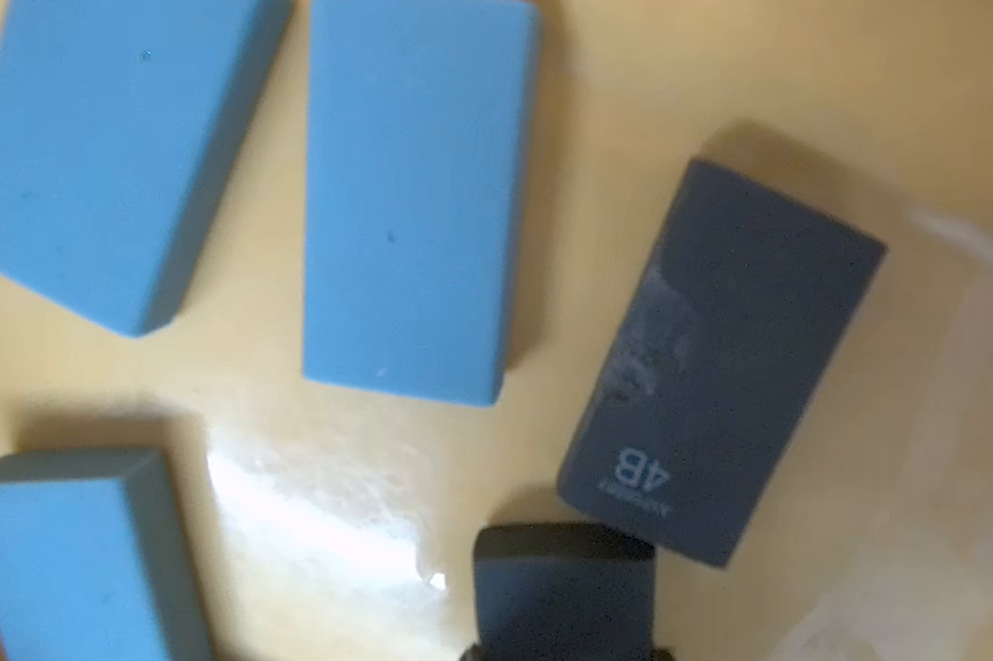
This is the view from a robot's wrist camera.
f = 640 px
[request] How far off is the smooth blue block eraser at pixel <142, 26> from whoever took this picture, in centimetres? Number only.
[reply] 6.7
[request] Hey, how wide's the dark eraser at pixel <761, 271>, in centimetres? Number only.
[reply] 2.4
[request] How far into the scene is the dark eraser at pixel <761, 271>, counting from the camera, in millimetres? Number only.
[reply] 73
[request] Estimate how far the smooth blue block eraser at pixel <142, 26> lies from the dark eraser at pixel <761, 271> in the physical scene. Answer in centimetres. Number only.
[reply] 7.1
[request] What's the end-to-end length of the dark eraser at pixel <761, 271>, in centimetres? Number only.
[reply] 4.2
